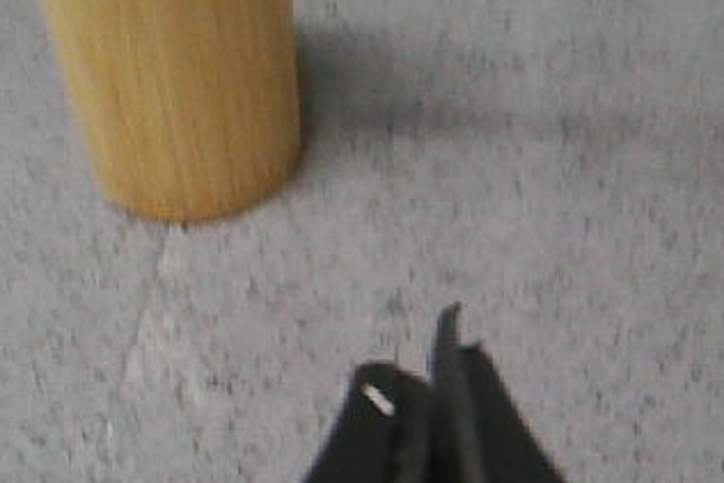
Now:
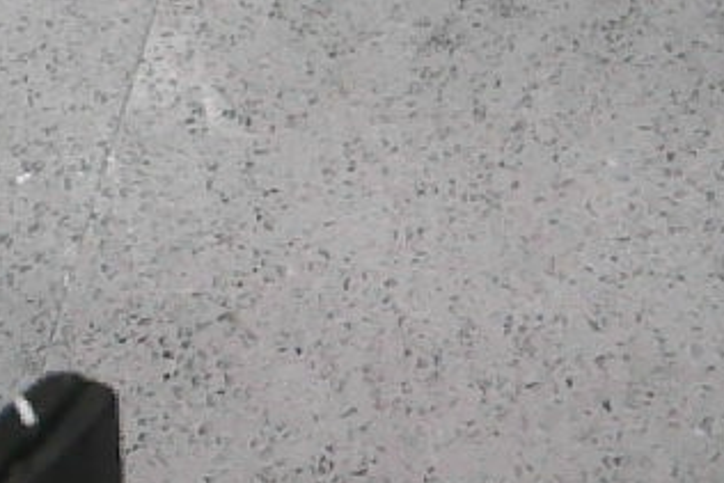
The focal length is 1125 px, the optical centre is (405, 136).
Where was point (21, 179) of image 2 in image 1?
[29, 452]
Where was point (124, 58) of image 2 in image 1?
[120, 340]
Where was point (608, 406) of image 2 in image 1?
out of view
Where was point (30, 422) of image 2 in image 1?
on the gripper
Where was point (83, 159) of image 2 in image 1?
[84, 430]
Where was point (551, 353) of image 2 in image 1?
out of view
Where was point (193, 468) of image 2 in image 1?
out of view
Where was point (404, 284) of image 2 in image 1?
out of view
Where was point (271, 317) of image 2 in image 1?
out of view
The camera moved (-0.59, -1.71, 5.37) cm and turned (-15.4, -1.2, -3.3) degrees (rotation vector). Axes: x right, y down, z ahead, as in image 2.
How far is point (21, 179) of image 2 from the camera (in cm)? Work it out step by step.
Match in image 1: (29, 452)
Lens distortion: small
Without the rotation = (29, 452) rotated by (15.4, 1.2, 3.3) degrees = (59, 120)
Parallax in y = 120 − 179 = -59 px
Pixels from centre = 120 − 136 = -16 px
Depth = (focal length × move down − pixels from centre × move ahead) / parallax = (1125 × (-1.71) − (-16) × 5.37) / (-59) = (-1923.75 − (-85.92)) / (-59) = -1837.83 / (-59) = 31.1 cm
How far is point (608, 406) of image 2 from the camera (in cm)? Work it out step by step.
Match in image 1: out of view, so can't triangulate
Depth by eye ≈ 26.9 cm
